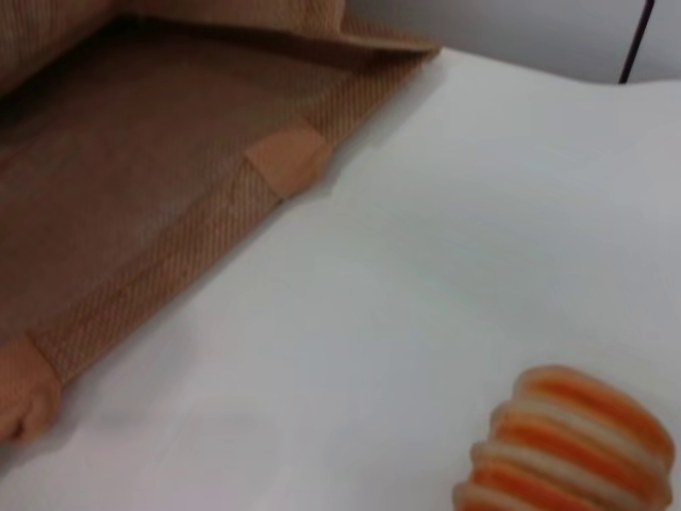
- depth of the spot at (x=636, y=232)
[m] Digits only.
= 0.281
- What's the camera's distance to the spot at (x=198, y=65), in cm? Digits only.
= 34.4
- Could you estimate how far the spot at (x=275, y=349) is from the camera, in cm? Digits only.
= 26.6
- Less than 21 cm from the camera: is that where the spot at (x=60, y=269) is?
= No
